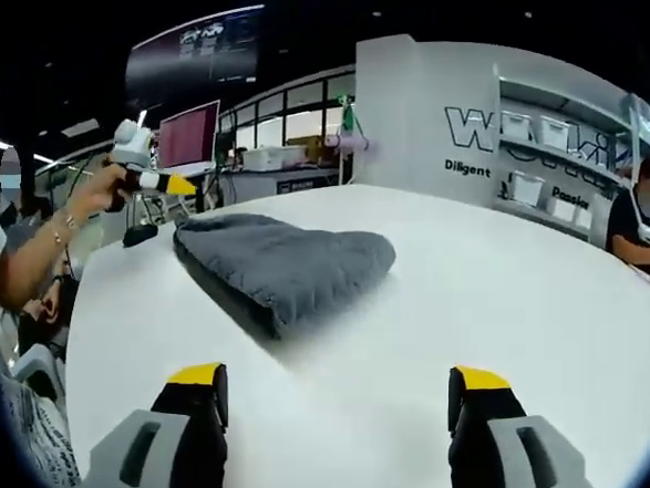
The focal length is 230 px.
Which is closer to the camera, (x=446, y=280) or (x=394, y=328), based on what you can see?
(x=394, y=328)

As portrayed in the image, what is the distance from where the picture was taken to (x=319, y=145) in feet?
8.792

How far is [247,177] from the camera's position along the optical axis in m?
2.387

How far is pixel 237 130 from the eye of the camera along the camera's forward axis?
5237 millimetres

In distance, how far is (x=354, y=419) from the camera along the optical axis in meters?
0.115

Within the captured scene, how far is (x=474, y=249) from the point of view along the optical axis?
377mm

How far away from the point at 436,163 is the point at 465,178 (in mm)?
370

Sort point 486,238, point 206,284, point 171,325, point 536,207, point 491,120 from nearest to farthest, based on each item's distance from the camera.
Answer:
point 171,325, point 206,284, point 486,238, point 536,207, point 491,120

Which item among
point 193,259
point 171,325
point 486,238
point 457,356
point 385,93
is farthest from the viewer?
point 385,93

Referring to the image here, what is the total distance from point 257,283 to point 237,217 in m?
0.262

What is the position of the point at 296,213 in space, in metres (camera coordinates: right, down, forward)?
(-0.073, -0.079, 0.588)

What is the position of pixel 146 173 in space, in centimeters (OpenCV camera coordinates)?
(-27.5, -11.3, 27.1)

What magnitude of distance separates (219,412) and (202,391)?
12 millimetres

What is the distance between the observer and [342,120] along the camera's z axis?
228.3 cm

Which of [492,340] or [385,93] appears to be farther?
[385,93]

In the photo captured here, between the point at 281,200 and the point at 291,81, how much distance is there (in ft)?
13.479

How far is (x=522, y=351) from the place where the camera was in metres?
0.144

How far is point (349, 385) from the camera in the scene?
142 mm

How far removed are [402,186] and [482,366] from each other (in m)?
2.714

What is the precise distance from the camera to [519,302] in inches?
8.44

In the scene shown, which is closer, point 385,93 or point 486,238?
point 486,238

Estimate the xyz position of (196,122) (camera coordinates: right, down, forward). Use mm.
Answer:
(-472, -450, 677)

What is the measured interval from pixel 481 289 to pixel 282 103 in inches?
193.80
